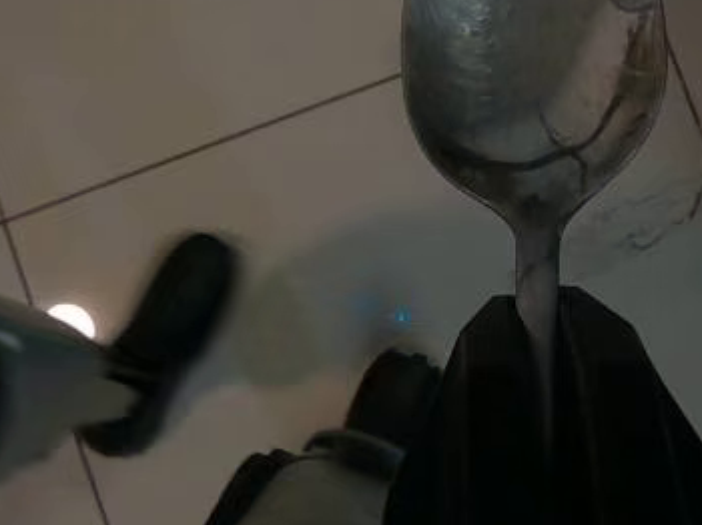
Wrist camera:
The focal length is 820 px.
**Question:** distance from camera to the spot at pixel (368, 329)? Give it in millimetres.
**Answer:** The camera is 699 mm from the spot at pixel (368, 329).

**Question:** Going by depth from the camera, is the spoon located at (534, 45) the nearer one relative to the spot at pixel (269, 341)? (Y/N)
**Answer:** Y

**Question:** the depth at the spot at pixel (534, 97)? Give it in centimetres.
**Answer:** The depth is 11.4 cm.

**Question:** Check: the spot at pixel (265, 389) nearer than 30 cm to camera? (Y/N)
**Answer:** N

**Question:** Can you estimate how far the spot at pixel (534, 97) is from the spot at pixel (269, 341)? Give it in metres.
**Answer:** The distance is about 0.612 m.

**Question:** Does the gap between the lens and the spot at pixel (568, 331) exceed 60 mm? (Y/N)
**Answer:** Y

